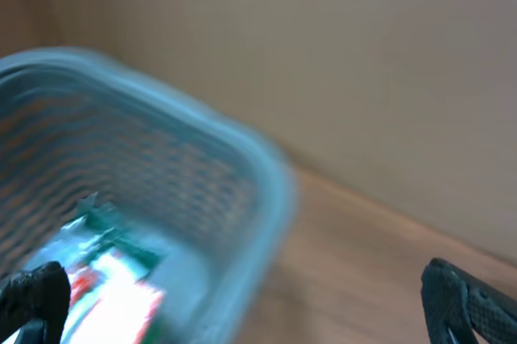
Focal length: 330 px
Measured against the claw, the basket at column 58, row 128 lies left.
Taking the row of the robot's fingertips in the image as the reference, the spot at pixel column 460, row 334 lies below it.
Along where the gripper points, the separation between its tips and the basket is 281 mm.
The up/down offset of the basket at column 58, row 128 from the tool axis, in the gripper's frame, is 55 mm down.
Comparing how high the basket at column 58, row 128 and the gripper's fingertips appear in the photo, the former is higher.
